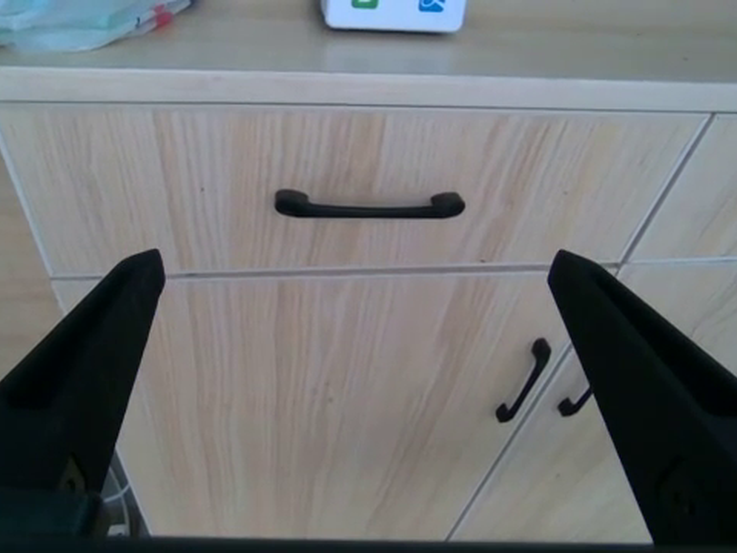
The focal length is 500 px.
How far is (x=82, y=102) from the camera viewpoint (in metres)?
0.282

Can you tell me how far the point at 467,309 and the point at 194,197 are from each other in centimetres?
25.0

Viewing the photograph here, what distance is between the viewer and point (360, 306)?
1.413 feet

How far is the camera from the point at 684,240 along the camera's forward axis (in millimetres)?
445

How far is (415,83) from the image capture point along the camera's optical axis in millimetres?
312

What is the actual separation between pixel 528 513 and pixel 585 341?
79.0 centimetres

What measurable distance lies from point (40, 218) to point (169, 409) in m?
0.239

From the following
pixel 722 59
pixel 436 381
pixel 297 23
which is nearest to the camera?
pixel 297 23

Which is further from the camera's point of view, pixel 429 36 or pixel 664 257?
pixel 664 257

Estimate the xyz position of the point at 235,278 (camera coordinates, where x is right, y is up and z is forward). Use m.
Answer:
(-0.103, -0.002, 0.389)

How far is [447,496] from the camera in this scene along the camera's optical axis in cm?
72.1

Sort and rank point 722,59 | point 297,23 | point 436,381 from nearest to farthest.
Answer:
point 297,23 → point 722,59 → point 436,381

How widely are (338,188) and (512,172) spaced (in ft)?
0.400

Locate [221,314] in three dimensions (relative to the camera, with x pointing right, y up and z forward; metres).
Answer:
(-0.121, -0.031, 0.413)

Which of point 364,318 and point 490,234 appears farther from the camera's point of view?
point 364,318

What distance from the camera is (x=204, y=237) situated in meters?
0.359

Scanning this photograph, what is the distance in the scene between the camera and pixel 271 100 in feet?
0.989

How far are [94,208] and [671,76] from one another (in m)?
0.391

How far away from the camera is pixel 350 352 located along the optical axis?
47.1cm

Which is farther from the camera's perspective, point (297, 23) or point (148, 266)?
point (297, 23)

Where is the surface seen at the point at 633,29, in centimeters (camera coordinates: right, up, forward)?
(20.8, 19.4, 42.3)

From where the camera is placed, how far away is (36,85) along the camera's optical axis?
272mm

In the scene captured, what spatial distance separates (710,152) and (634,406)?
0.363 metres
